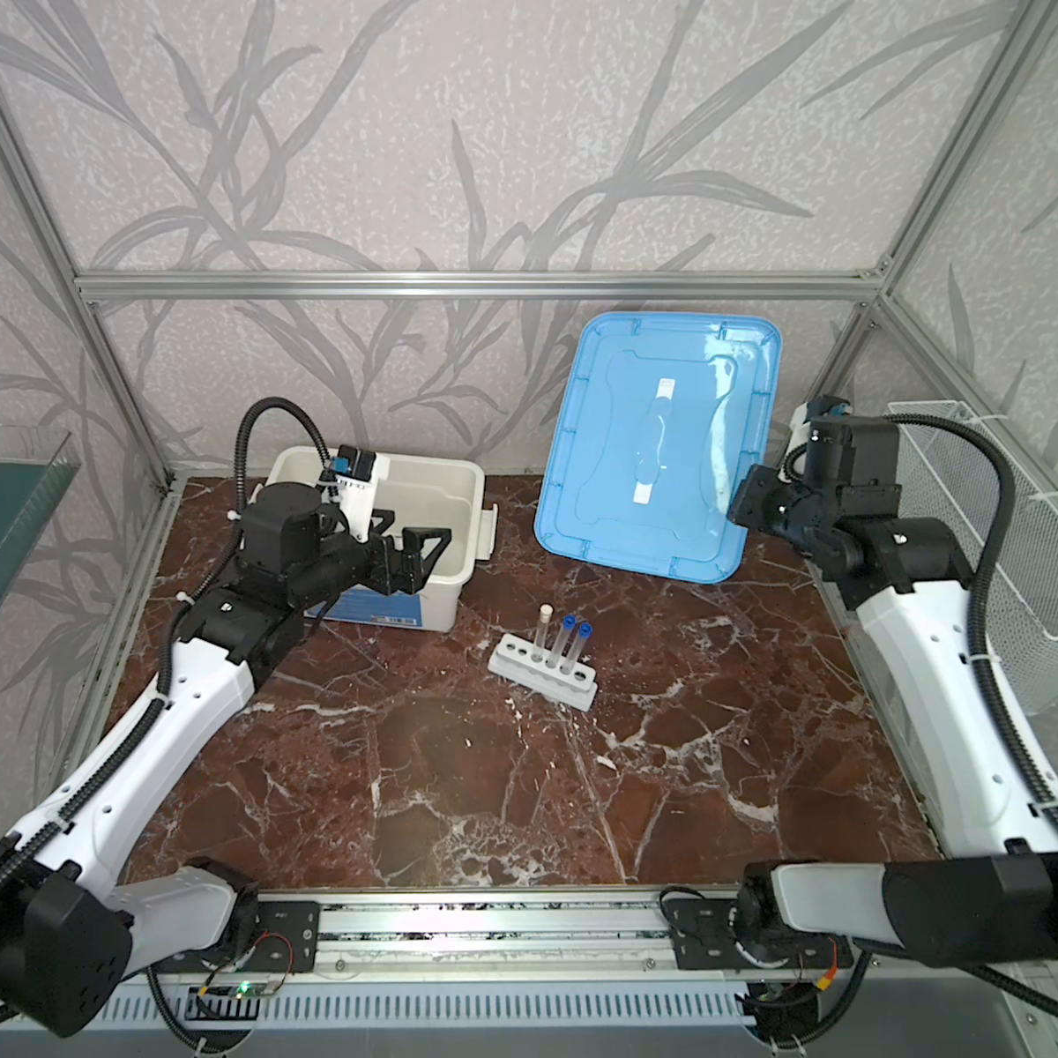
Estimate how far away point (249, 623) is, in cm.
53.9
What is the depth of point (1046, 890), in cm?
38.0
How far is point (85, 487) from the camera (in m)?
1.048
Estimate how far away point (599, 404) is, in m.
0.863
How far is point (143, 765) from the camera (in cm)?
44.9
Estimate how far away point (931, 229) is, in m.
0.894
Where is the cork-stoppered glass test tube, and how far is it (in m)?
(547, 612), 0.864 m
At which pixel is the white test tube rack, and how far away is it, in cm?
(571, 681), 92.2 cm
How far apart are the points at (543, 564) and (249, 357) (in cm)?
61.1
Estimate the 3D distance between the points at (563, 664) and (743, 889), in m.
0.338
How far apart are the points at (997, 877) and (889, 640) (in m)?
0.161
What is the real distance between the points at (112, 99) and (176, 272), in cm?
22.6
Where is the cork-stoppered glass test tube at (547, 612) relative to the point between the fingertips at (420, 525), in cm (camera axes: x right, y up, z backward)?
16.6, -11.4, -12.0
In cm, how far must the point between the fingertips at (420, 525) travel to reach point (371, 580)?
10.5
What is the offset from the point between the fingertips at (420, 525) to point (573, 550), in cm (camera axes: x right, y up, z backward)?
19.2, -3.1, -7.9
